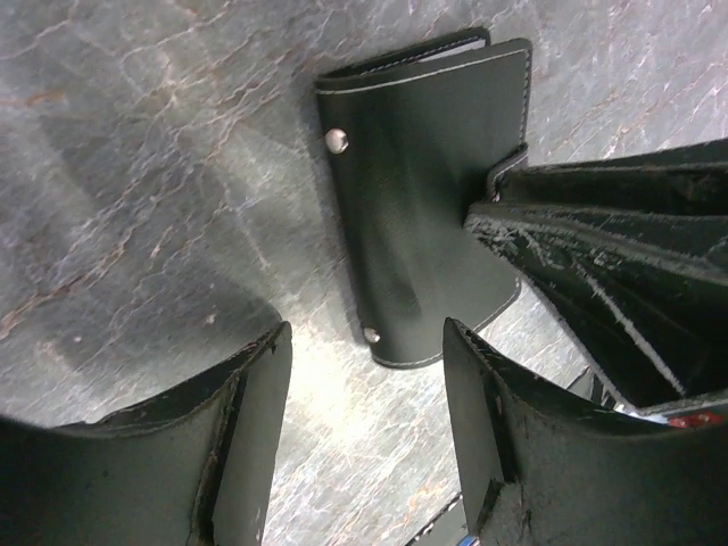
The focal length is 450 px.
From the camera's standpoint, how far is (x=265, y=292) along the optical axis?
0.464ft

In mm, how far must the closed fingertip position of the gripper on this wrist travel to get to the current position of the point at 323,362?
29

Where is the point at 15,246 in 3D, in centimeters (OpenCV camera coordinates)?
(-7.9, -0.6, 9.7)

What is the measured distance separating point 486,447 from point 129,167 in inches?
4.05

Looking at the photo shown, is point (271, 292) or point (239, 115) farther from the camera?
point (271, 292)

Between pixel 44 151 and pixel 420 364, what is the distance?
13.7 centimetres

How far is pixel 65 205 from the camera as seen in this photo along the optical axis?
0.100 metres

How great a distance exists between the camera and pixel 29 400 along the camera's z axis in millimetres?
111

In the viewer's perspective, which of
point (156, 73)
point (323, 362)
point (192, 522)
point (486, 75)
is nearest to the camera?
point (192, 522)

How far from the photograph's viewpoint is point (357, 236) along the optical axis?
143mm

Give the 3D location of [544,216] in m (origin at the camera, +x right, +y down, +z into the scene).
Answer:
(0.050, -0.017, 0.127)

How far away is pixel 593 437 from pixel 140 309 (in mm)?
112

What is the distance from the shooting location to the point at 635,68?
221 millimetres

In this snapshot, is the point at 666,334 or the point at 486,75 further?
the point at 486,75

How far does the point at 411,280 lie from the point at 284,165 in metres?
0.058

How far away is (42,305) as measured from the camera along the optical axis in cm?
10.5

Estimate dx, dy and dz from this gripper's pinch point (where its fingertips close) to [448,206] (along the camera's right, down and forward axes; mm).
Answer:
(28, -42, 1)

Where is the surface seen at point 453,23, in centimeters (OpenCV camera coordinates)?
(2.7, -8.2, 14.5)

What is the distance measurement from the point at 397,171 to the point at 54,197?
0.087 metres

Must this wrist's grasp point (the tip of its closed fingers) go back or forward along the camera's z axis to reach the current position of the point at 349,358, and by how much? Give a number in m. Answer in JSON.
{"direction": "forward", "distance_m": 0.028}

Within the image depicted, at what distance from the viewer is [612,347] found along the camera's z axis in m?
0.136

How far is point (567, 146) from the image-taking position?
0.211 m

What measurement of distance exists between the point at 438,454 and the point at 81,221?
217 millimetres

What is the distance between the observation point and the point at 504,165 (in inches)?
6.15

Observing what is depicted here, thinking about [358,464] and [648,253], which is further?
[358,464]

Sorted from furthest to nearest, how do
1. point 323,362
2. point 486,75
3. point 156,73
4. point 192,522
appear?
point 323,362 > point 486,75 > point 156,73 > point 192,522

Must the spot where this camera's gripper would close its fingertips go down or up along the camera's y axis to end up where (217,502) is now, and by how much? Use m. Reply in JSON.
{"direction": "down", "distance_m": 0.021}
